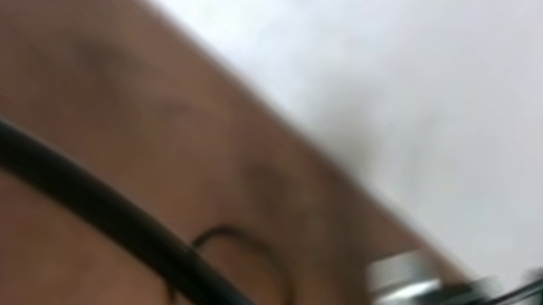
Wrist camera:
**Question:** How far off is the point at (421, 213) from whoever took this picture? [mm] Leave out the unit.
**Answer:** 743

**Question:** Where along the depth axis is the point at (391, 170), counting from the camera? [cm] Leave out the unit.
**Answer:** 69.0

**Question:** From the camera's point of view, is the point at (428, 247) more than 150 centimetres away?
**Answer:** No.

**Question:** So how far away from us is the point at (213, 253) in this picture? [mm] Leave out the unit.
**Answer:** 544

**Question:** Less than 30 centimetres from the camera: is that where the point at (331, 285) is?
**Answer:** No.

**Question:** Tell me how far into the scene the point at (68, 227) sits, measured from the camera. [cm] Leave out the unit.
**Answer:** 46.7

